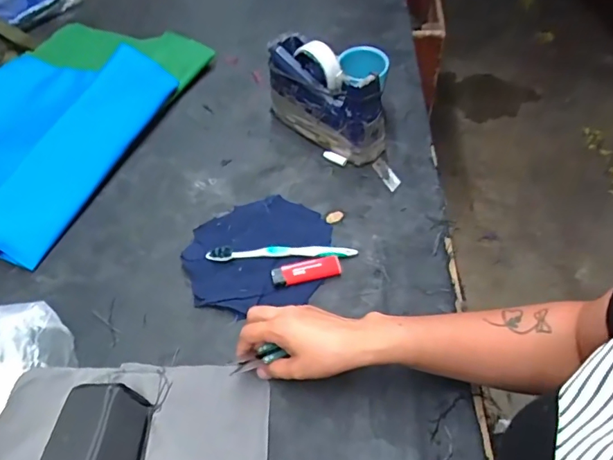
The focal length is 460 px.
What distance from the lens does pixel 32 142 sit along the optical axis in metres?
0.700

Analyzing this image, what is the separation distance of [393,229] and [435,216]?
0.199 feet

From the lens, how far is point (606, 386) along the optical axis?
24.2 cm

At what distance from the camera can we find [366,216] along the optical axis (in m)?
0.605

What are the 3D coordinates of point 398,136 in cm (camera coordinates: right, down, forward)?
(13.7, -14.0, 70.1)

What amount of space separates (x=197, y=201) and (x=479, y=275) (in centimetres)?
117.3

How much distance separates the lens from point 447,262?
21.85 inches

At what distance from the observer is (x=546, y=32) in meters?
2.294

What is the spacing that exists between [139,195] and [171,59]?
0.286m

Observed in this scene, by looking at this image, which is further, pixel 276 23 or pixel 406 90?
pixel 276 23

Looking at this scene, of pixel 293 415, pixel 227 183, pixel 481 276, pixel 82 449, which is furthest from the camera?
pixel 481 276

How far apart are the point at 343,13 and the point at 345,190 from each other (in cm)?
48.7

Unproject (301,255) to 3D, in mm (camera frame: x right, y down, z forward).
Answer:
(-6, 31, 558)

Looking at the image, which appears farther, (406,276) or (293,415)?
(406,276)

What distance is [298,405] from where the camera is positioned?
1.481ft

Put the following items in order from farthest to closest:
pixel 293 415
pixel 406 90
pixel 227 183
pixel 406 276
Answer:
pixel 406 90 > pixel 227 183 > pixel 406 276 > pixel 293 415

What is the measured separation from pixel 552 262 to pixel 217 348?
1.360 meters

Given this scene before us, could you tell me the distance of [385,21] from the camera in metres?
0.920

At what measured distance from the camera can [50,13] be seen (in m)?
1.016

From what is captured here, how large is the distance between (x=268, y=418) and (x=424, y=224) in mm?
302

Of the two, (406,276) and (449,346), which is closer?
(449,346)

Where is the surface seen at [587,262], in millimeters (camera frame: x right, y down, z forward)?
(880, 101, 1512)

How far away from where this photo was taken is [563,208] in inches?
66.66
